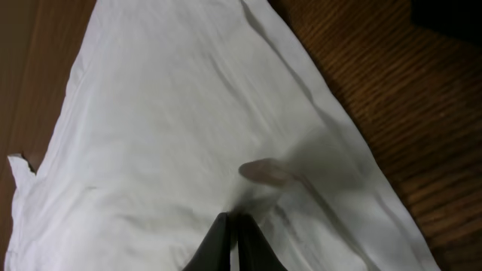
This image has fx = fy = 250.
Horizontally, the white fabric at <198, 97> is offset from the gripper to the left.
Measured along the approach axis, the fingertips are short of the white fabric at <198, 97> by 3 in.
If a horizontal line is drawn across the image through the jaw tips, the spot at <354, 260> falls below it.
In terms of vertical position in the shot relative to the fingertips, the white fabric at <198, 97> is further up.
